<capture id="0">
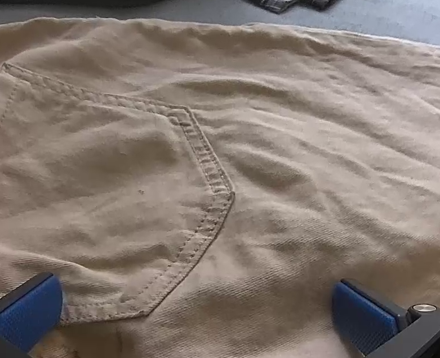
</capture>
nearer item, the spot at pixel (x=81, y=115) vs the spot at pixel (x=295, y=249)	The spot at pixel (x=295, y=249)
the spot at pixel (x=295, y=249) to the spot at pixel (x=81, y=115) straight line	12.4 cm
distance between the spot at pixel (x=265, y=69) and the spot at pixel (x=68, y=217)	13.8 cm
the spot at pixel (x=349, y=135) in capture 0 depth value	20.6 cm
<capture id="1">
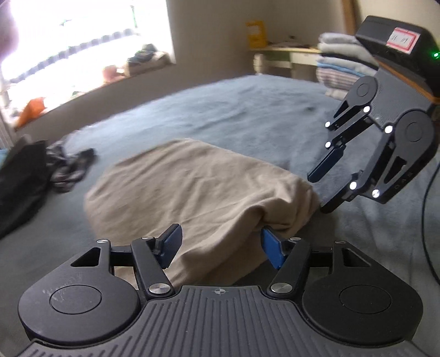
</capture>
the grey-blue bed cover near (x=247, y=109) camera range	55.9 cm
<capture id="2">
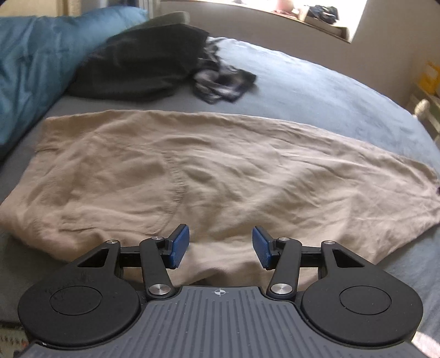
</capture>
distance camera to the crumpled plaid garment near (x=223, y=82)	39.6 cm
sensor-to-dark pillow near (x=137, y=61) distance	34.2 cm
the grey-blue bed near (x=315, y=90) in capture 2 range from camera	48.0 cm
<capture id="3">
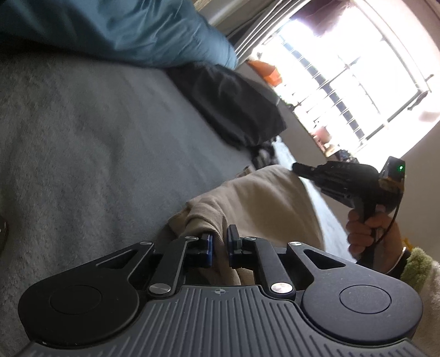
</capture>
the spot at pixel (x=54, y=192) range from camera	11.8 cm
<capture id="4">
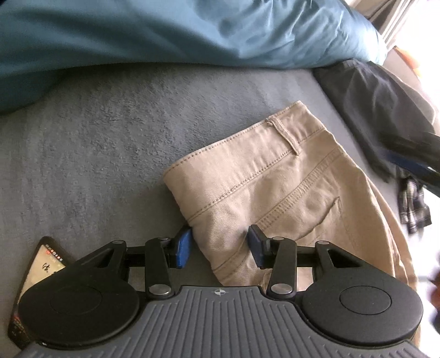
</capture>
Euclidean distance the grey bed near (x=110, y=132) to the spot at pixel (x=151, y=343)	18.8 cm
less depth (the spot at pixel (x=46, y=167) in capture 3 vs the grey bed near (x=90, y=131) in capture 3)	The spot at pixel (x=46, y=167) in capture 3
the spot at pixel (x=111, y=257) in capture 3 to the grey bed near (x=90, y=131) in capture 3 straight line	15.5 cm
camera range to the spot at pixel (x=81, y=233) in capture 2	15.7 cm
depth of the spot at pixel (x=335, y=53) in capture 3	168.1 cm
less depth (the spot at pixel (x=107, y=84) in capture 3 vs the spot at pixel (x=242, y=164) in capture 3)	The spot at pixel (x=107, y=84) in capture 3
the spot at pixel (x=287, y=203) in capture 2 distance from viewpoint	22.0 cm
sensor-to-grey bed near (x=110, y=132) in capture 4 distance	17.9 cm
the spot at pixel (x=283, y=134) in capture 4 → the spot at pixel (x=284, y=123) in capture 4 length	1.7 cm
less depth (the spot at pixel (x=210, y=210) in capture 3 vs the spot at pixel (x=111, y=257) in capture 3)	The spot at pixel (x=111, y=257) in capture 3
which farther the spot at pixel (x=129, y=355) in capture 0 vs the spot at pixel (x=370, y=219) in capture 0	The spot at pixel (x=370, y=219) in capture 0
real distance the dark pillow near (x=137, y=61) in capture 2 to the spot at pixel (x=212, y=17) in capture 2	114.6 cm
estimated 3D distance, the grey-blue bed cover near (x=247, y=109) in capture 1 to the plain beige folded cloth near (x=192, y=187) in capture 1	39.1 cm
